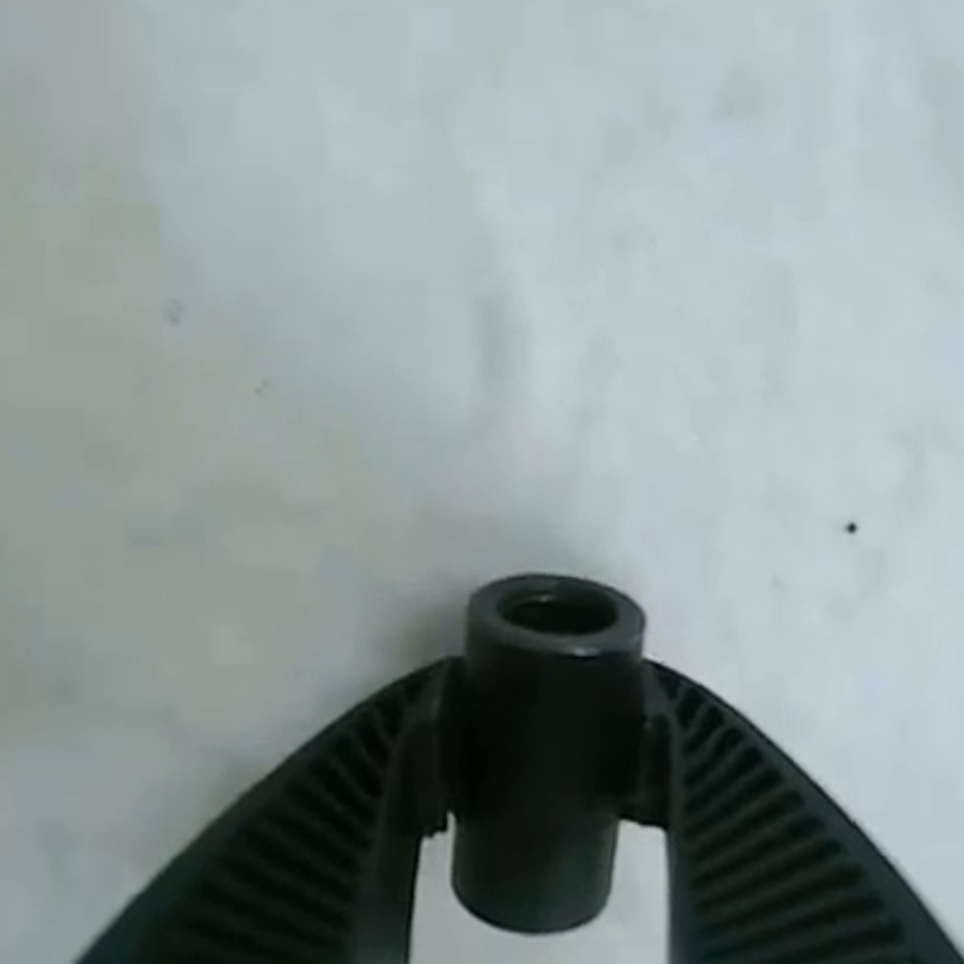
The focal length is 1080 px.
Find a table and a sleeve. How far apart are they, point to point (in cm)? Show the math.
Table: pixel (931, 260), depth ≈ 13.0 cm
Sleeve: pixel (542, 792), depth ≈ 11.8 cm
Offset in the image plane ≈ 7.7 cm
Depth offset = 13.0 - 11.8 = 1.2 cm
Total distance = √(offset in the image plane² + depth offset²) = √(7.7² + 1.2²) = 7.8 cm
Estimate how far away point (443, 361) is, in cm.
12.8
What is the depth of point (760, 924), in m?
0.088
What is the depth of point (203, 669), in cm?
13.5
